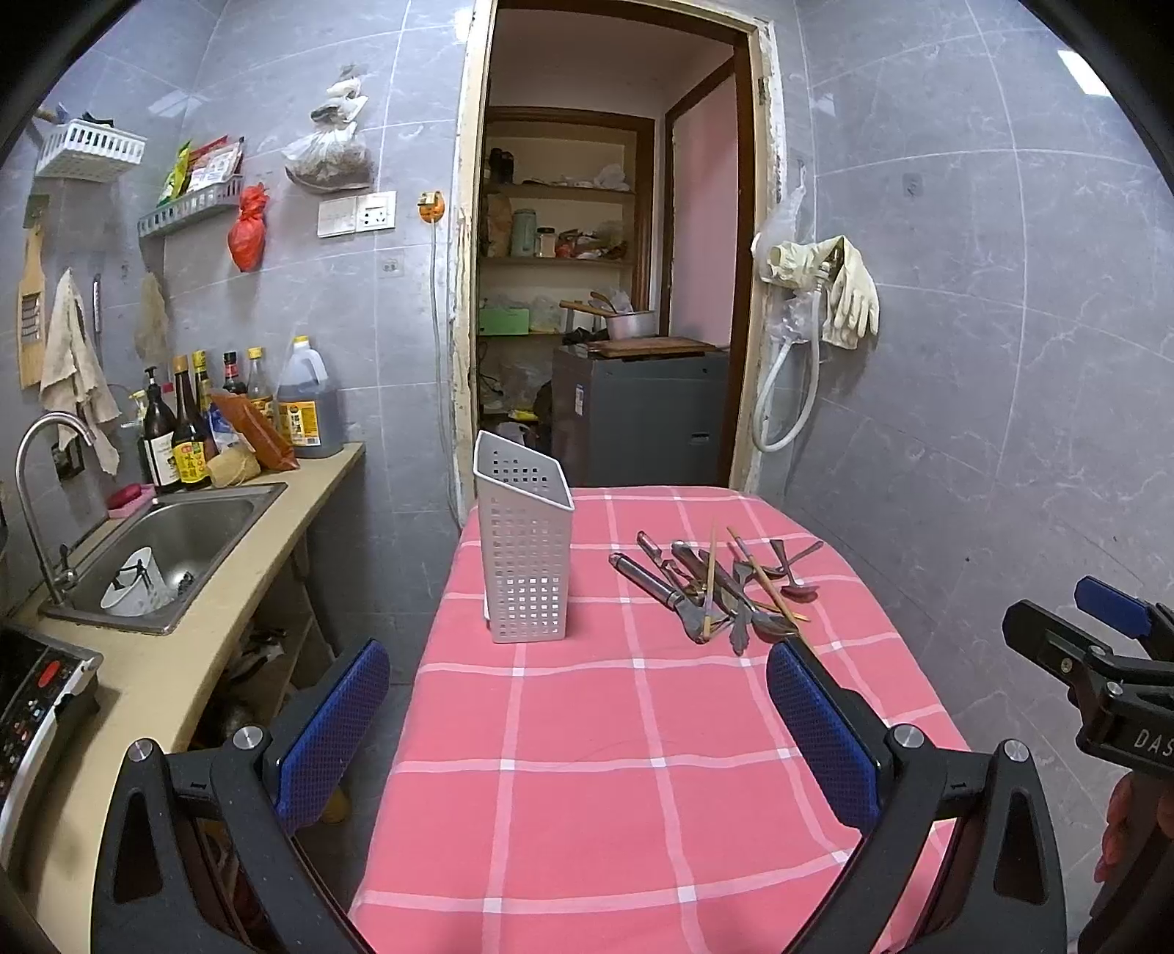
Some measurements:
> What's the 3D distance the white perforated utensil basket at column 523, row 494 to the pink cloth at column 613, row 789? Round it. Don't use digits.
Twenty-two centimetres
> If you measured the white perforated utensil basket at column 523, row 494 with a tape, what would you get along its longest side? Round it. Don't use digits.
Nineteen centimetres
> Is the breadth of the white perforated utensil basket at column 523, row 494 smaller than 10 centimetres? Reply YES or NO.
YES
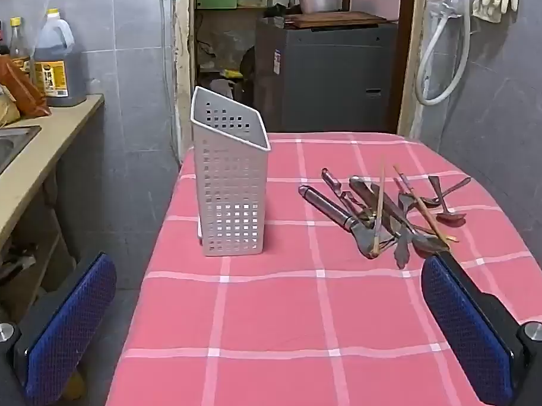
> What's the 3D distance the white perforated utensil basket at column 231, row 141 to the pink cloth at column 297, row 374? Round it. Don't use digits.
Twenty-two centimetres
